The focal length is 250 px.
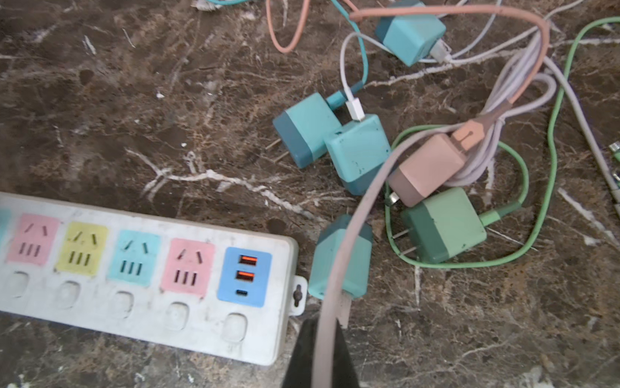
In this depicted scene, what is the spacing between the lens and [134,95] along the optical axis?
25.2 cm

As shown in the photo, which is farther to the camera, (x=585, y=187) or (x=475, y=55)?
(x=475, y=55)

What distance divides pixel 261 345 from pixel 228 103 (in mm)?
192

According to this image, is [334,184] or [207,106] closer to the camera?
[334,184]

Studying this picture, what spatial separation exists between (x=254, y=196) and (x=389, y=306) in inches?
5.44

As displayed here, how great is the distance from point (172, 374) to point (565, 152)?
35.7cm

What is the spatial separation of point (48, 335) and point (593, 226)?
0.44 meters

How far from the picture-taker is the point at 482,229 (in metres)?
0.17

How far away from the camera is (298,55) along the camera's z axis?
0.24 m

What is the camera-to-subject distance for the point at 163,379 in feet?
0.66

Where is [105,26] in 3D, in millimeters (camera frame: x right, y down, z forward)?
(-217, -168, 272)

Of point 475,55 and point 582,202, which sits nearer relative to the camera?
point 582,202

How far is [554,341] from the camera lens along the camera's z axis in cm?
17.6

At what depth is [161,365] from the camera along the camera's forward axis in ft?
0.66

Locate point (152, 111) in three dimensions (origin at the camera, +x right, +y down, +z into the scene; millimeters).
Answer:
(-151, -75, 247)

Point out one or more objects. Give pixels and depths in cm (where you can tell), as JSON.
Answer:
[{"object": "pale lilac cable", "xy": [372, 193]}, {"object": "pink plug", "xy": [424, 168], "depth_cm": 16.8}, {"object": "teal plug", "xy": [321, 269]}, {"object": "green plug", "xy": [443, 226], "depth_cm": 17.4}]

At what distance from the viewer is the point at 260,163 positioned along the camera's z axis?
22.5 centimetres

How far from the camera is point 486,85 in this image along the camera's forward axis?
217 millimetres
